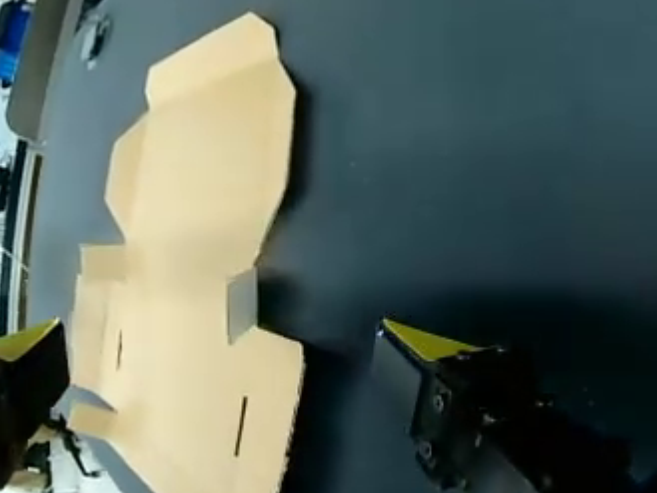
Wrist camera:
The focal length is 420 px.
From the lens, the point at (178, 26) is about 0.36 m away.
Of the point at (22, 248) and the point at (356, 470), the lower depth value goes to the point at (356, 470).
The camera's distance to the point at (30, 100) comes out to 1.45 m.
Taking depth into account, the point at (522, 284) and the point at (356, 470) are 0.12 m apart.
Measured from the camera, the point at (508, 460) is 0.06 m away.
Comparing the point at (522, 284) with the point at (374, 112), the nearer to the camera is the point at (522, 284).
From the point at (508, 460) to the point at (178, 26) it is 0.44 m.
